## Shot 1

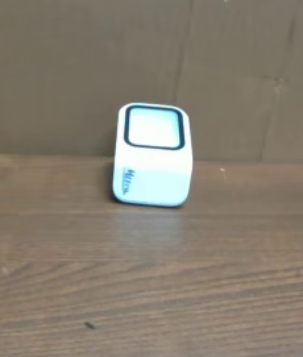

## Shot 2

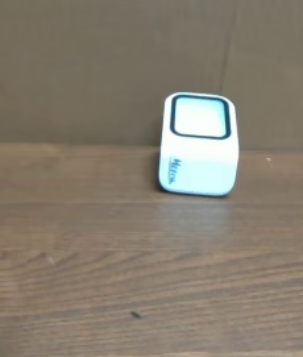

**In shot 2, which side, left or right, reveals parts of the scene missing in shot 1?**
left

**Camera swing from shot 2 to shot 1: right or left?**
right

